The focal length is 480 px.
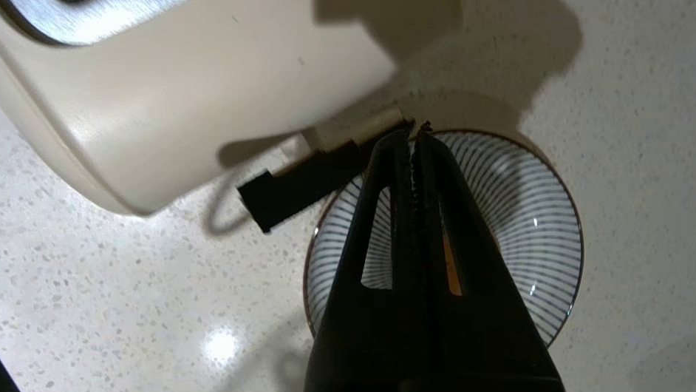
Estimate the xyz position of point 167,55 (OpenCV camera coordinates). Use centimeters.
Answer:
(-4.3, -3.4, 11.3)

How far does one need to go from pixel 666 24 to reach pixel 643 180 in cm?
11.1

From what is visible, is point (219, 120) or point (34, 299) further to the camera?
point (34, 299)

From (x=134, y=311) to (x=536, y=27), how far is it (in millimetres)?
309

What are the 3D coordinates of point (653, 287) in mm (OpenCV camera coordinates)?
(239, 71, 364)

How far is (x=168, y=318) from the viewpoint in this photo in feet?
0.987

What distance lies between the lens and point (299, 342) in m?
0.321

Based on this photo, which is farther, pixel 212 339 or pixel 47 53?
pixel 212 339

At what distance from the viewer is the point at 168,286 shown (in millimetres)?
296

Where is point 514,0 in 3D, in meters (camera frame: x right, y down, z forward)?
(0.106, -0.124, 0.291)

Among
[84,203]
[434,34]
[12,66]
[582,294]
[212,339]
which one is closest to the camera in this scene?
[12,66]

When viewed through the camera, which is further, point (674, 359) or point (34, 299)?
point (674, 359)

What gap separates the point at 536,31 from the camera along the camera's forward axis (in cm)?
29.8

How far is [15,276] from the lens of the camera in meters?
0.279

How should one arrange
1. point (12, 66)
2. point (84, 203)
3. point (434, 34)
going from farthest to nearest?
point (84, 203)
point (434, 34)
point (12, 66)

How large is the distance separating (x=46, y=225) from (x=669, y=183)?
0.418 meters

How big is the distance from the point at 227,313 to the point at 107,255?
79mm

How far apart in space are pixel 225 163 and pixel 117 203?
0.029 m

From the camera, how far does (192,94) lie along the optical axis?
0.382 ft

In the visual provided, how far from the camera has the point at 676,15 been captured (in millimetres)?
313

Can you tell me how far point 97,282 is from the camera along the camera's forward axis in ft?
0.944

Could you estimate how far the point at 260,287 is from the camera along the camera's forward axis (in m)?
0.307

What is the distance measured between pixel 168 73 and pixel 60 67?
0.023 metres
